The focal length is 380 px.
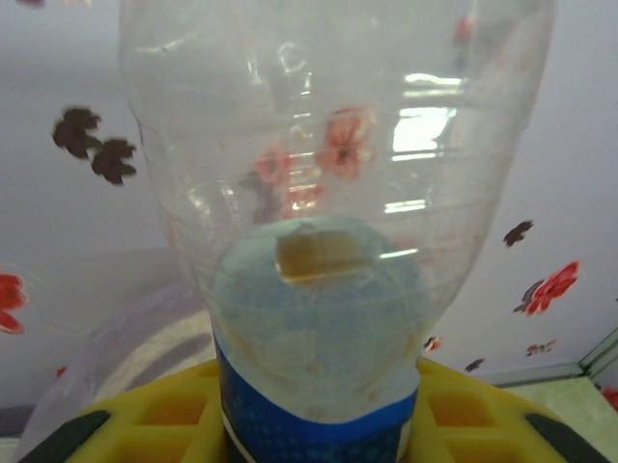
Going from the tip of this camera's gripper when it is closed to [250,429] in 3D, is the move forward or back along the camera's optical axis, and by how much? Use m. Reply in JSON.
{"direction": "back", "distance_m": 0.038}

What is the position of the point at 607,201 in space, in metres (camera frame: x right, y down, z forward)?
(0.380, -0.038, 0.477)

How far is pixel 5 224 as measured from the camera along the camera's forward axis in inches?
12.08

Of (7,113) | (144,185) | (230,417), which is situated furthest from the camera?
(144,185)

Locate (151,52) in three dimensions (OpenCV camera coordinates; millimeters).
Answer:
(-107, -121, 255)

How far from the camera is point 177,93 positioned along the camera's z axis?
26.8cm

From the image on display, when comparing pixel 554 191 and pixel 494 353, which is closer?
pixel 554 191

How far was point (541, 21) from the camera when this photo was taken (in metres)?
0.308

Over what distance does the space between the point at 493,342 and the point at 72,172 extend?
0.661 meters

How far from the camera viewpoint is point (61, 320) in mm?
386

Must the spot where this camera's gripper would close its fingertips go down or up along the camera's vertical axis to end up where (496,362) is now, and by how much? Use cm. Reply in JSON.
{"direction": "down", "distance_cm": 21.3}

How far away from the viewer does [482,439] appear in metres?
0.056

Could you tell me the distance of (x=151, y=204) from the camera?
1.077 ft

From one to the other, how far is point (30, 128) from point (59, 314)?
0.202 meters

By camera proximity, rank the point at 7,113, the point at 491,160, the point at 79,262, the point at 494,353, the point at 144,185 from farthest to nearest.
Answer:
the point at 494,353, the point at 491,160, the point at 79,262, the point at 144,185, the point at 7,113

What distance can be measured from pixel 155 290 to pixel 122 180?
131mm

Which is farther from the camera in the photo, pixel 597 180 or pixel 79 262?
pixel 597 180

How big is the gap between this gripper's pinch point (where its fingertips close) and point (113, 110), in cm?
25.7

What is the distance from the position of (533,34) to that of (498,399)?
0.353 metres

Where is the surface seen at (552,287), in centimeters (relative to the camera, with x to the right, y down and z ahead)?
(37.6, 8.8, 58.0)

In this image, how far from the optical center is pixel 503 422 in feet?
0.197

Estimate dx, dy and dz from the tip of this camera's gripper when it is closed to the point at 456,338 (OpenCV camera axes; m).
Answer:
(0.235, 0.142, 0.510)

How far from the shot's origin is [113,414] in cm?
6.3

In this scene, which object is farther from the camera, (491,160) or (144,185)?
(491,160)

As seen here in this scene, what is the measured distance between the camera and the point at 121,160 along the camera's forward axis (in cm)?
29.8

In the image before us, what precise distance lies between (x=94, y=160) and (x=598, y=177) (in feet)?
1.746

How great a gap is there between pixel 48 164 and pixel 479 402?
0.327 metres
